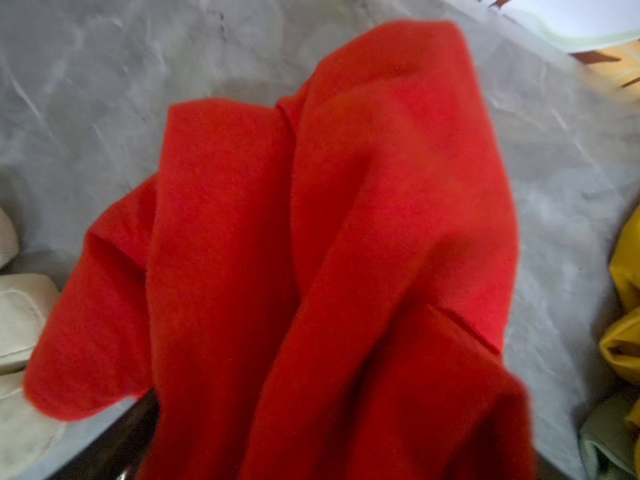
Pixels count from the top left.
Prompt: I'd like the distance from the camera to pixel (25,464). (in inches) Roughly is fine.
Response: 4 inches

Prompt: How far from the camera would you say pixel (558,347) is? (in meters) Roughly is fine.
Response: 0.20 meters

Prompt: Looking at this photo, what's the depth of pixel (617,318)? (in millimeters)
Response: 213 millimeters

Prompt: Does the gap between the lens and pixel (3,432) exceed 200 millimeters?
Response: no

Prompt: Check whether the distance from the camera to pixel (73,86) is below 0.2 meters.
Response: yes

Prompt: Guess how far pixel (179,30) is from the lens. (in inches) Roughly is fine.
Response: 5 inches

